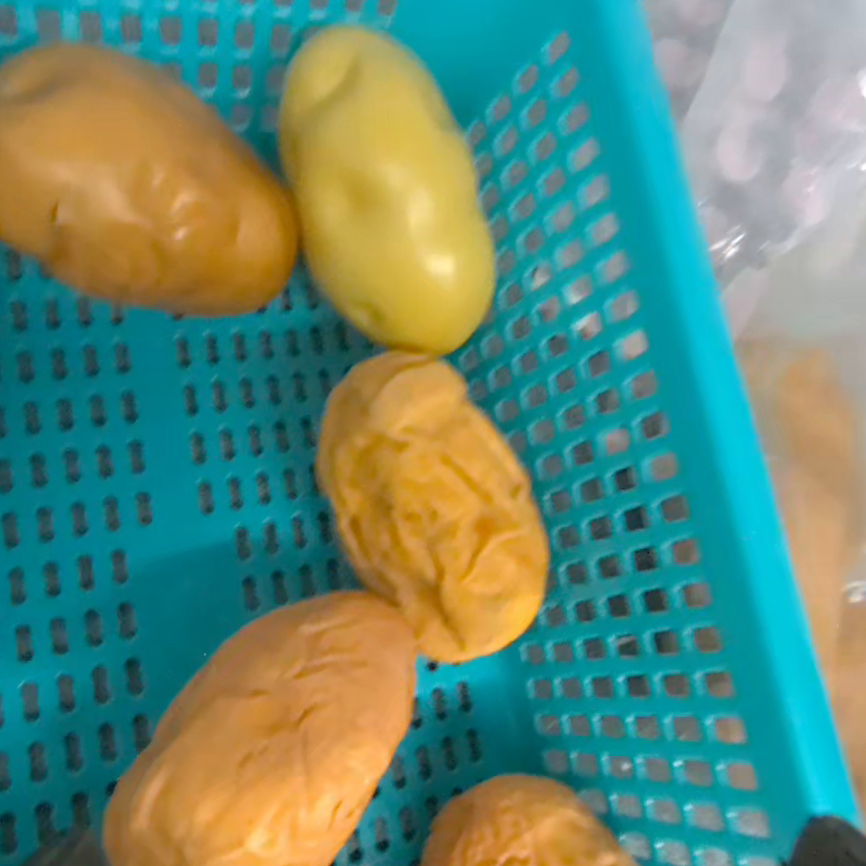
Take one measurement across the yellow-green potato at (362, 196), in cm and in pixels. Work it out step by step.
Physical size ≈ 5.3 cm
Edge pixels: (297, 212), (475, 170)
Size in the image = sqrt((475 - 297)^2 + (212 - 170)^2) = 183 px
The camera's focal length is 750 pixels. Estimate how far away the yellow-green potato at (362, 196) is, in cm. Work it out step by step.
Depth = focal length * physical size / size in the image = 750 * 5.3 / 183 = 21.7 cm
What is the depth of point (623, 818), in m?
0.21
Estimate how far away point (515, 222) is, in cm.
23.4
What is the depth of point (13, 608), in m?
0.21
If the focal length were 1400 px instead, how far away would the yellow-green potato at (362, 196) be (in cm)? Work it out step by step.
Depth = focal length * physical size / size in the image = 1400 * 5.3 / 183 = 40.5 cm
